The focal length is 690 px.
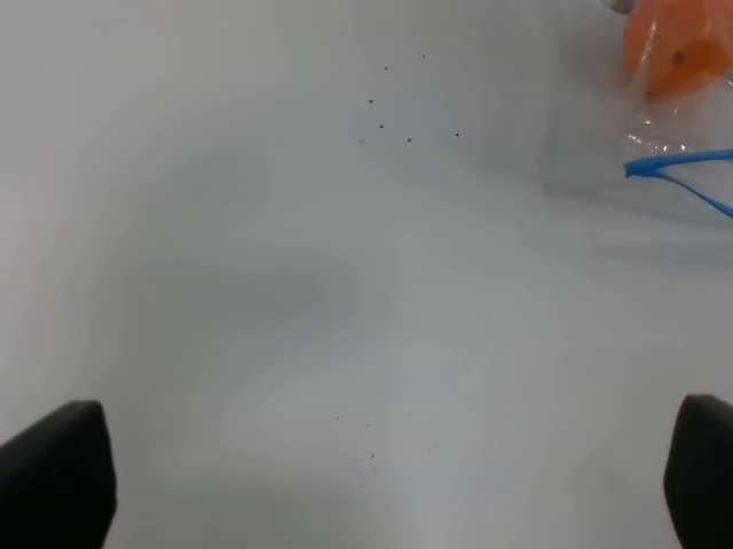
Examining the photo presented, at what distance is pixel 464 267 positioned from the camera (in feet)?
1.39

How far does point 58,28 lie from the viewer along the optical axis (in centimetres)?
54.8

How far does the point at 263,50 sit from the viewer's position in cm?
53.0

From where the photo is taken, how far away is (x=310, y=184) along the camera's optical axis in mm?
461

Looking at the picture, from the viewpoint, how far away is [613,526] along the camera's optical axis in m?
0.34

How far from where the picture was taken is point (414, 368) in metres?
0.39

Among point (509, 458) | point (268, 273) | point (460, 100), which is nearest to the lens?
point (509, 458)

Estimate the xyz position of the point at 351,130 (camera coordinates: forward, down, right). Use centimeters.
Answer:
(48.6, -9.8, -1.0)

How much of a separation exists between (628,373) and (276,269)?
0.21 metres

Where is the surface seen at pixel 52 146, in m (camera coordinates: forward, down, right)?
(0.483, -0.085, -0.215)

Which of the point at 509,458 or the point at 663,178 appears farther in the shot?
the point at 663,178

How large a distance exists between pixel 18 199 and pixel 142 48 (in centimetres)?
15.4

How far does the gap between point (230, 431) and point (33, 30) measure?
0.37 metres

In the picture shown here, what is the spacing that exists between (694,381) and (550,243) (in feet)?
0.37

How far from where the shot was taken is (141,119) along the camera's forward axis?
49.5 cm

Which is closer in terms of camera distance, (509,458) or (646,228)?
(509,458)

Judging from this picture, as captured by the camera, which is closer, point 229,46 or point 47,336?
point 47,336

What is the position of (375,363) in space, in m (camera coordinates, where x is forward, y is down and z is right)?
(0.392, 0.052, 0.006)

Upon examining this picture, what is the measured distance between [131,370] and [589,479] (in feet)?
0.83

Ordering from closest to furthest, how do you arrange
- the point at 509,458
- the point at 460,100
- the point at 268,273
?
the point at 509,458 → the point at 268,273 → the point at 460,100

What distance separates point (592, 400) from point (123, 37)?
43.0 cm

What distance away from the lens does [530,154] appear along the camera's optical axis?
47.1 cm

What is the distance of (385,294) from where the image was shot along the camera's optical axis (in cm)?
41.6
